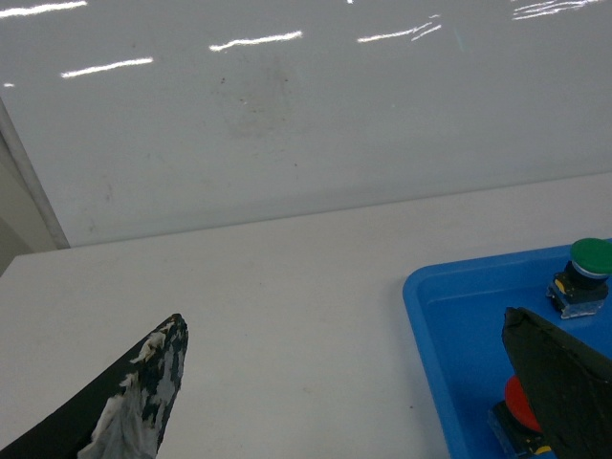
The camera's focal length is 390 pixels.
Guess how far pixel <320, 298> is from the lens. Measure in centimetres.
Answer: about 41.5 centimeters
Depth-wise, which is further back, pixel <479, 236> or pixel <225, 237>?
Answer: pixel <225, 237>
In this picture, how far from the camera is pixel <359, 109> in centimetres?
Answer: about 48.1 centimeters
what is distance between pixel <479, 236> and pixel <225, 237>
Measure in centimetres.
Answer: about 31.6 centimeters
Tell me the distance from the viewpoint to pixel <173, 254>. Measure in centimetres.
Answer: about 50.2 centimeters
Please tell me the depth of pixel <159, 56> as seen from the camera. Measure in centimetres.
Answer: about 45.1 centimeters
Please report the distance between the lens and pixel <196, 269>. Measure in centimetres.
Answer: about 47.6 centimeters
